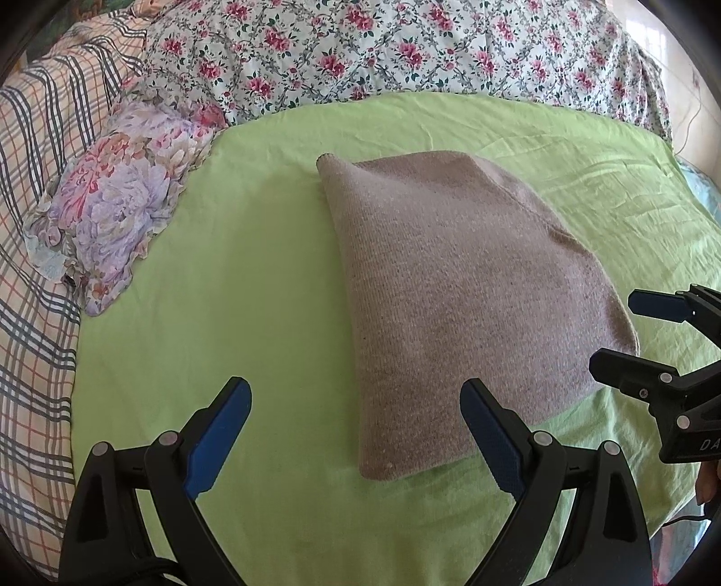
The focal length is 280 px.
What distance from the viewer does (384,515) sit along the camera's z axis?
0.152 m

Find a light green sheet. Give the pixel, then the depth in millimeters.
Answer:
(253, 288), 285 millimeters

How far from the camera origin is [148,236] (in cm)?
34.2

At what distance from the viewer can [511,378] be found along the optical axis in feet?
0.503

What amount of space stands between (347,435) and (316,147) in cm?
41.8

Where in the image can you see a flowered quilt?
(383,50)

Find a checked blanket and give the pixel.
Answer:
(29,300)

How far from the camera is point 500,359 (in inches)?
6.28

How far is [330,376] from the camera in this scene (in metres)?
0.221

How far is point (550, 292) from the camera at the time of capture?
17.5 cm

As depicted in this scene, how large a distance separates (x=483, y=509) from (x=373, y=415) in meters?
0.110

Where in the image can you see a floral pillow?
(117, 203)

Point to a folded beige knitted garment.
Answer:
(464, 293)

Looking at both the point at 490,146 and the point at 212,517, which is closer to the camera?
the point at 212,517

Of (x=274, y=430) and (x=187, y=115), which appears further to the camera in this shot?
(x=187, y=115)

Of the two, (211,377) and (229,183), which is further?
(229,183)

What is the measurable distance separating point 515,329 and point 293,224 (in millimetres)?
270

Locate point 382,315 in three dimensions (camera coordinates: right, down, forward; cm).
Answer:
(1.7, 0.8, 18.6)

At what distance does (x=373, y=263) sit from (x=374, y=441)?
12.7cm

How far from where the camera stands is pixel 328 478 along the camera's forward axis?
17.3 centimetres

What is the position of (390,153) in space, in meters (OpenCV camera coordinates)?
(0.050, -0.224, 0.373)

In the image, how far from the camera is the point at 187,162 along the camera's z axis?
42.3cm
